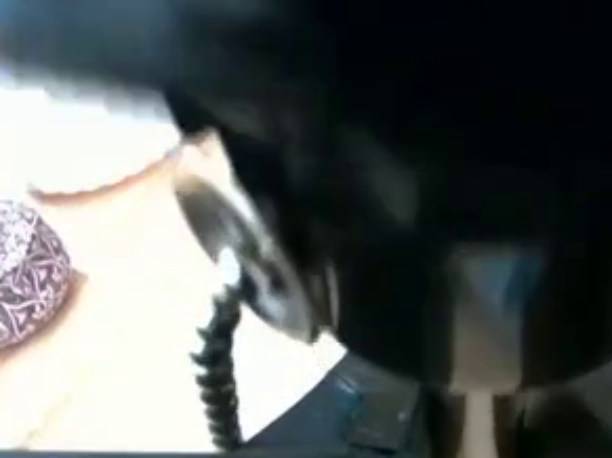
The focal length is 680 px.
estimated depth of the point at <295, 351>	10.4 inches
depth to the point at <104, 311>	12.0 inches
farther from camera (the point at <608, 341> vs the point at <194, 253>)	the point at <194, 253>
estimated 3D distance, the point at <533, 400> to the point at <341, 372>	0.9 inches
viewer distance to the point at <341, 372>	3.0 inches
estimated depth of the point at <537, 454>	3.1 inches
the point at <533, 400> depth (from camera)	3.1 inches
